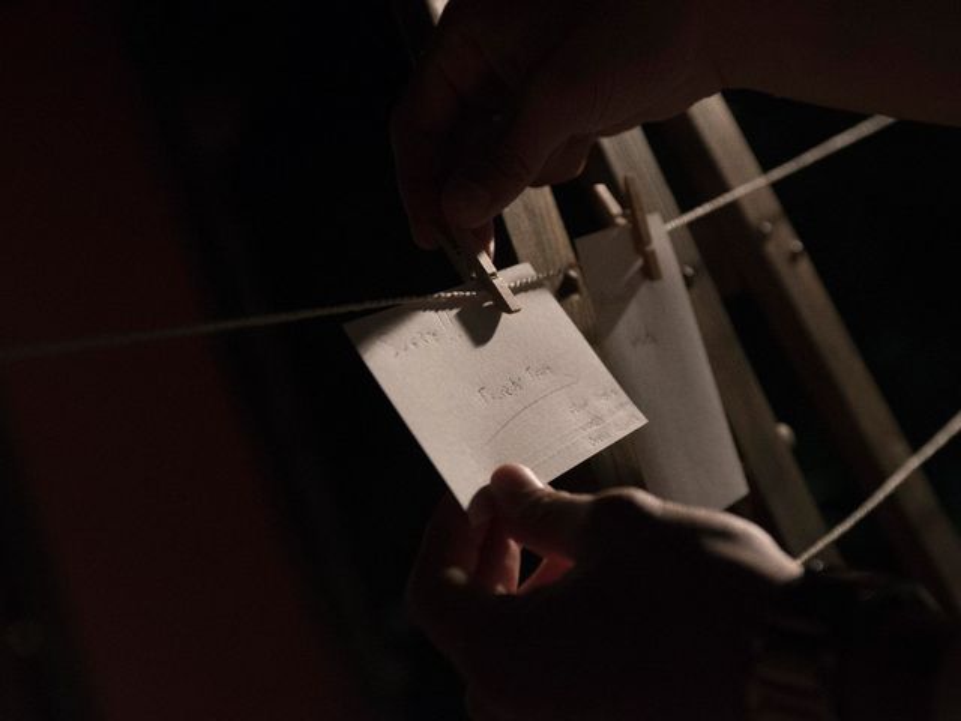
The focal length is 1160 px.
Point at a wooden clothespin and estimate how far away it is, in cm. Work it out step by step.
Pixel: (641, 229)
Edge pixels: (628, 176), (653, 280)
Span in pixels = √((653 − 628)² + (280 − 176)²) = 107 px
Actual span ≈ 4.8 cm
Depth = focal length × actual span / span in pixels = 1160 × 4.8 / 107 = 52.0 cm
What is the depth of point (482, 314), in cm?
45.4
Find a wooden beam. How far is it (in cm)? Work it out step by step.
Pixel: (729, 367)
Edge pixels: (626, 132), (825, 559)
Span in pixels = √((825 − 626)² + (559 − 132)²) = 471 px
Actual span ≈ 22.2 cm
Depth = focal length × actual span / span in pixels = 1160 × 22.2 / 471 = 54.7 cm
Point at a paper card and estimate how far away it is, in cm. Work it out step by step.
Pixel: (494, 385)
Edge pixels: (350, 337), (638, 427)
Span in pixels = √((638 − 350)² + (427 − 337)²) = 302 px
Actual span ≈ 11.4 cm
Depth = focal length × actual span / span in pixels = 1160 × 11.4 / 302 = 43.8 cm
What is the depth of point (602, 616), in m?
0.372
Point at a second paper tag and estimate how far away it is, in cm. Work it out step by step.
Pixel: (661, 371)
Edge pixels: (610, 230), (712, 506)
Span in pixels = √((712 − 610)² + (506 − 230)²) = 294 px
Actual span ≈ 13.0 cm
Depth = focal length × actual span / span in pixels = 1160 × 13.0 / 294 = 51.3 cm
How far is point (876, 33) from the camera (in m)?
0.499
